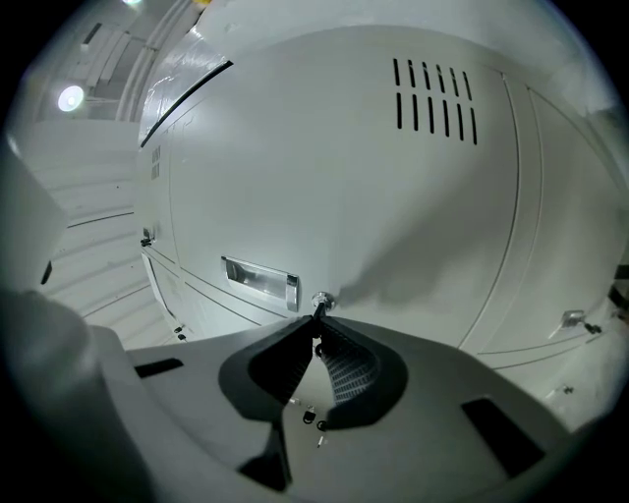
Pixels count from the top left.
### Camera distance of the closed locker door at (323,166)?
10.2 centimeters.

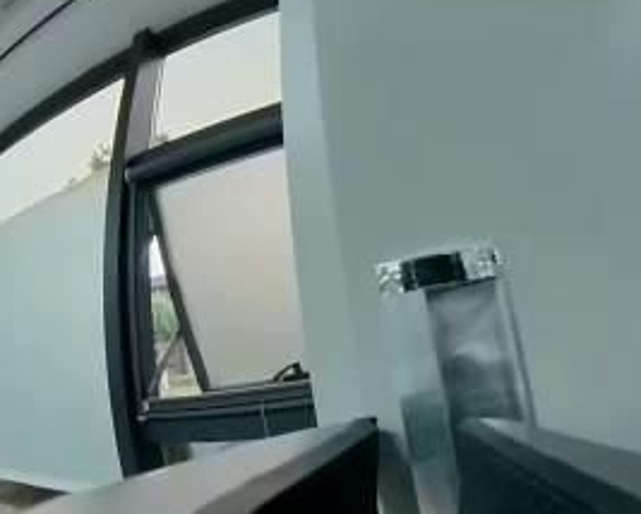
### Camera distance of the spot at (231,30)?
143.6 centimeters.

